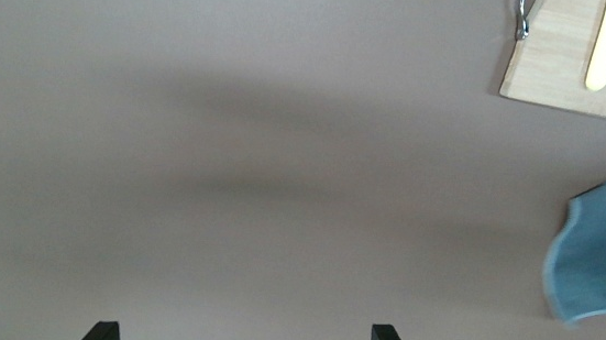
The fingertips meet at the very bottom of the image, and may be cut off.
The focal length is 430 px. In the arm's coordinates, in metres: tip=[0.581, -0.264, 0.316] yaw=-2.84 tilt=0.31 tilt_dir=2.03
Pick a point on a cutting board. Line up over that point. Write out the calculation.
Cutting board: at (546, 73)
Where the gripper would land: (248, 116)
Error right in the image ≈ 0.318 m
Error up in the image ≈ 0.037 m
Image right, in the arm's axes = (cos(yaw), sin(yaw)) = (cos(-2.84), sin(-2.84)) = (-0.955, -0.297)
Image up, in the arm's axes = (-sin(yaw), cos(yaw)) = (0.297, -0.955)
Move = error right × image right + error up × image up = 0.318 × (-0.955, -0.297) + 0.037 × (0.297, -0.955) = (-0.293, -0.130) m
New position = tip + move = (0.581, -0.264) + (-0.293, -0.130) = (0.288, -0.394) m
Distance to move = √((-0.293)² + (-0.130)²) = 0.321 m
Already lined up (within 0.02 m)? 0.321 ≥ 0.02, so no
